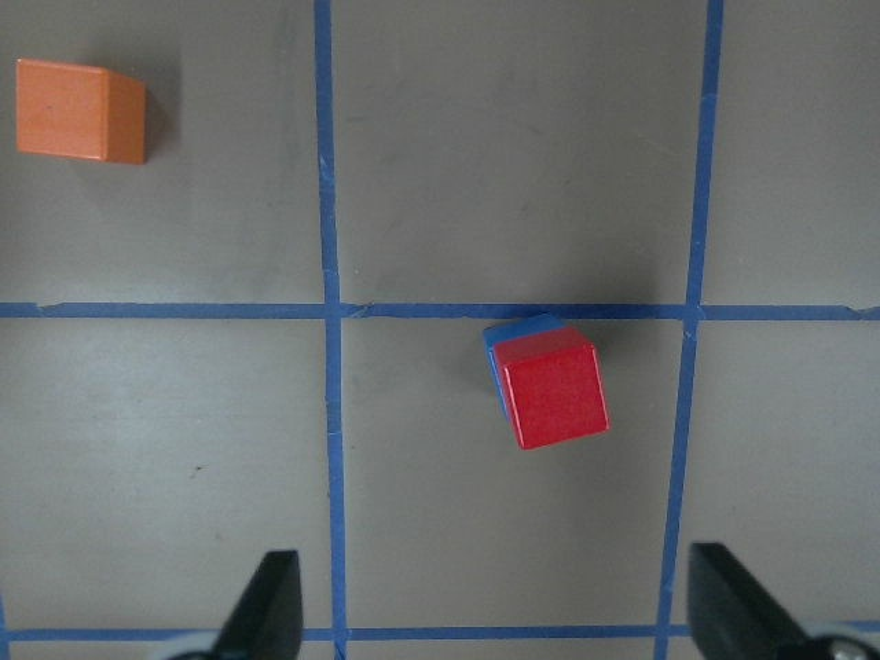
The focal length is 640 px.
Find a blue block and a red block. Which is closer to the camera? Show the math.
Blue block: at (539, 323), depth ≈ 39.6 cm
Red block: at (552, 381), depth ≈ 33.0 cm
Comparison: 33.0 < 39.6
Answer: red block
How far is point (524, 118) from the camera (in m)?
0.396
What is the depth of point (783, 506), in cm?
45.5
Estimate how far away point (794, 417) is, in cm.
44.1
